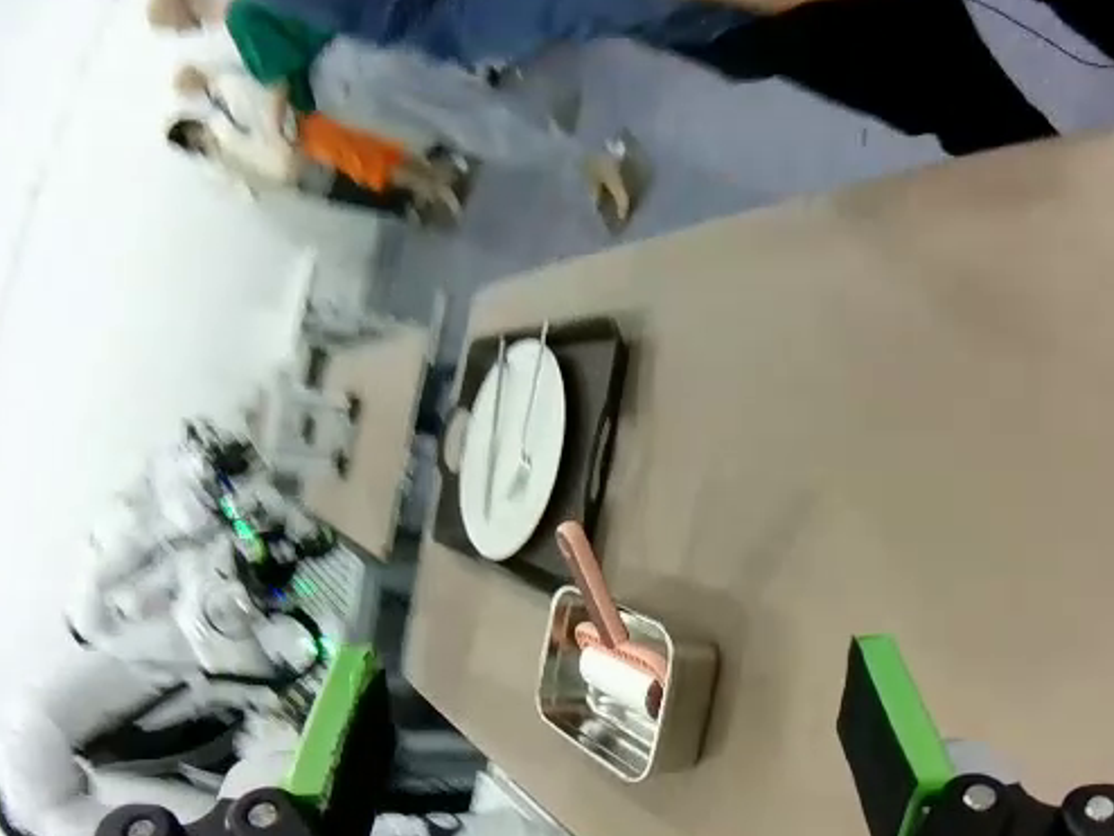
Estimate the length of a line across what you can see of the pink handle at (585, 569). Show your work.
Real size ≈ 10.8 cm
Edge pixels: (564, 521), (619, 645)
Size in pixels = √((619 − 564)² + (645 − 521)²) = 136 px
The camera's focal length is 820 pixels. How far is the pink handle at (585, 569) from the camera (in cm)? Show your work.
Distance from the camera = focal length × real size / size in pixels = 820 × 10.8 / 136 = 65.1 cm
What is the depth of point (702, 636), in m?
0.634
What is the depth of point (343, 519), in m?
2.279
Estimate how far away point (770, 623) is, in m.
0.578
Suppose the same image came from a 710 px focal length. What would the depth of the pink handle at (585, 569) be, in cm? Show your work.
Distance from the camera = focal length × real size / size in pixels = 710 × 10.8 / 136 = 56.4 cm
